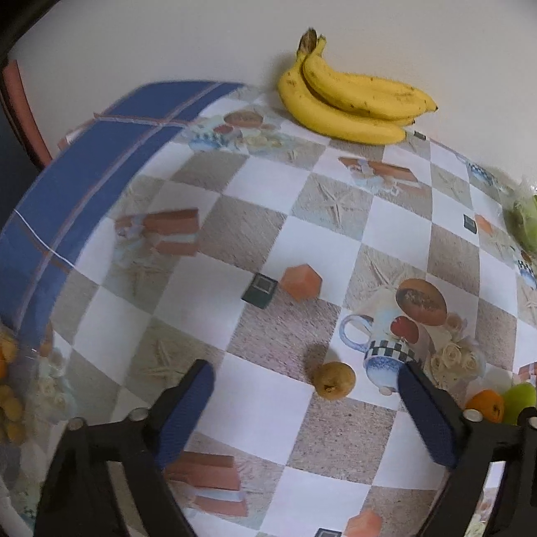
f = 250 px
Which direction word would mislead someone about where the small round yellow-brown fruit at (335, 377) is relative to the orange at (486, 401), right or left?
right
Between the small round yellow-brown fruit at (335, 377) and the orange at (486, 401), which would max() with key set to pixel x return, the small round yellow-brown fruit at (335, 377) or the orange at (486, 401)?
the orange
